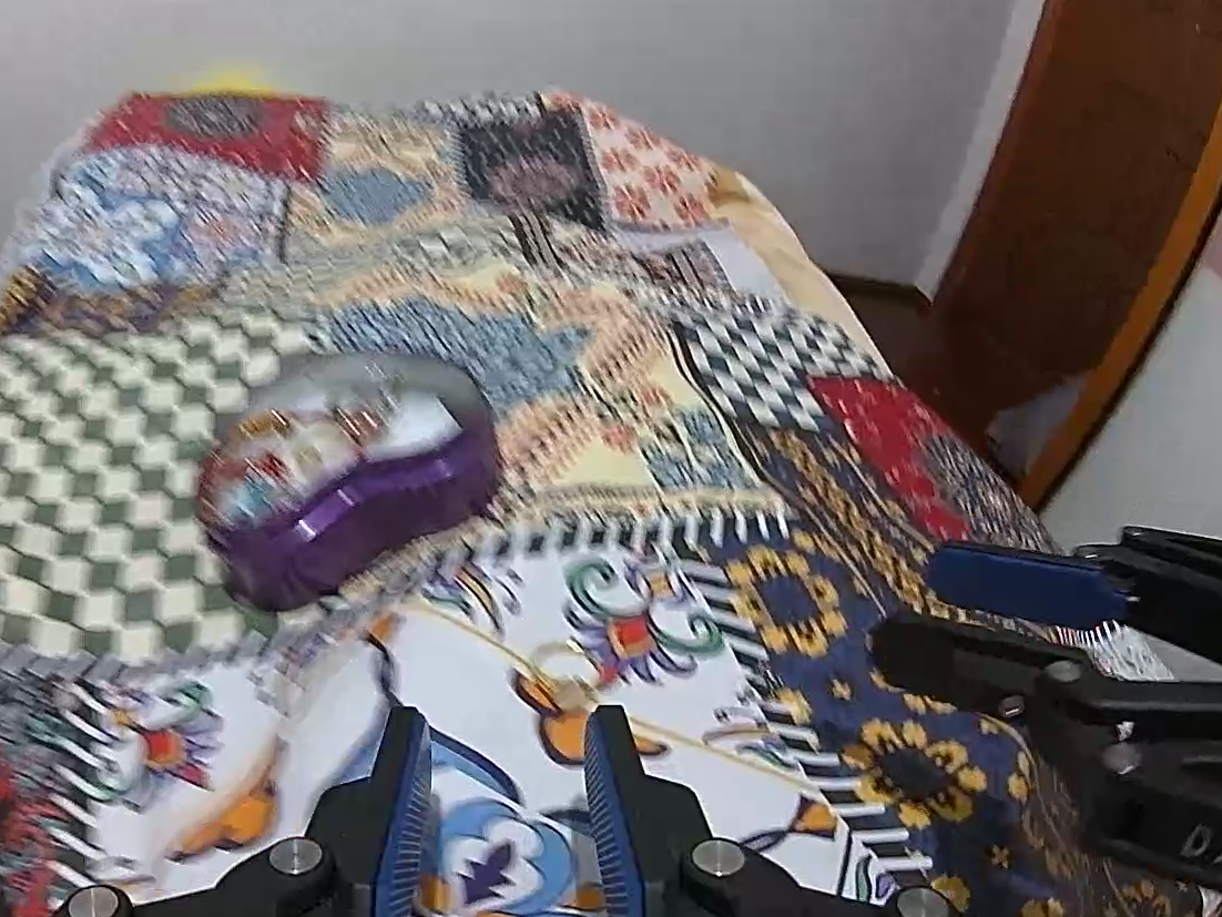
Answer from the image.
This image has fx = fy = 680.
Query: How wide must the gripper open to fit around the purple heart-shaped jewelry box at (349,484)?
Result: roughly 9.7 centimeters
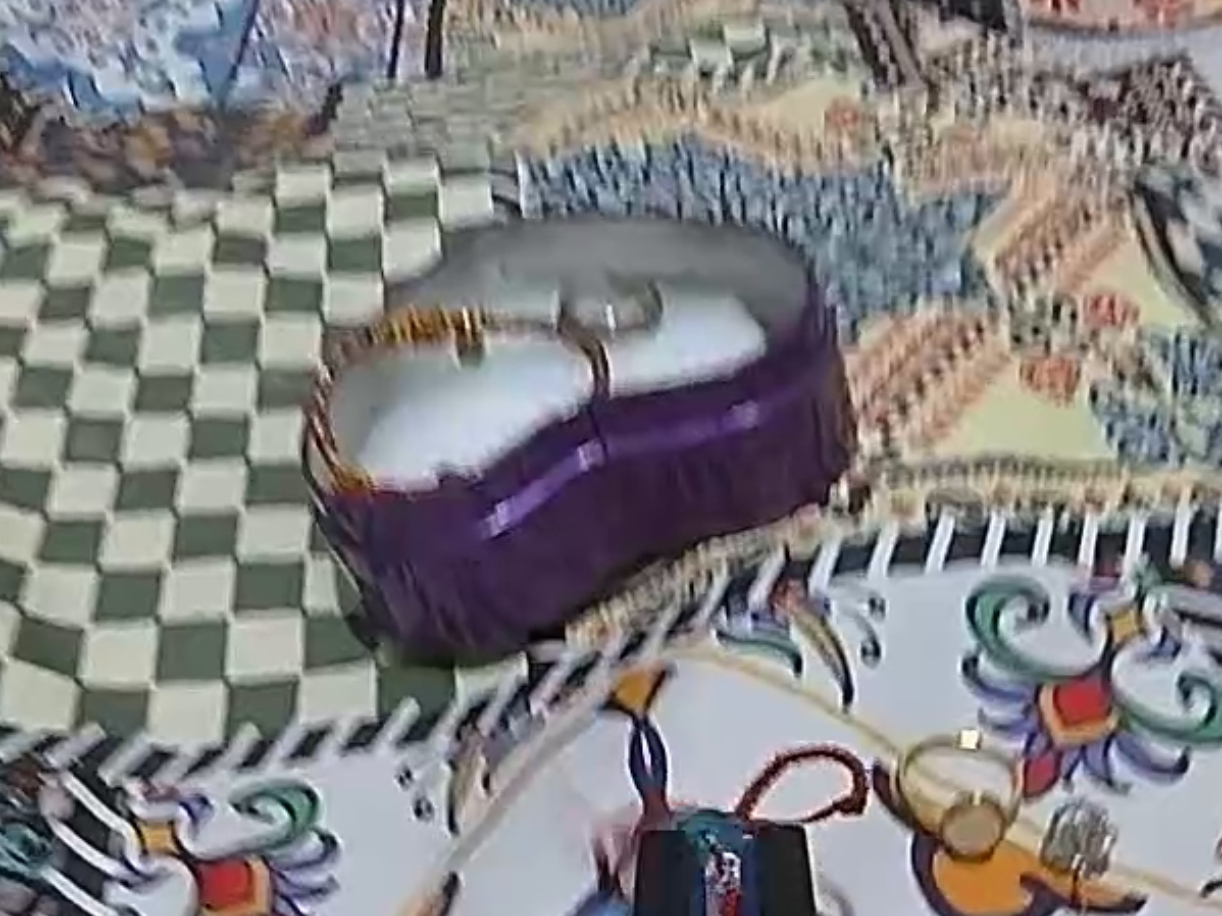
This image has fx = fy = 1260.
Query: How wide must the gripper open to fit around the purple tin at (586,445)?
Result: roughly 9.8 centimeters
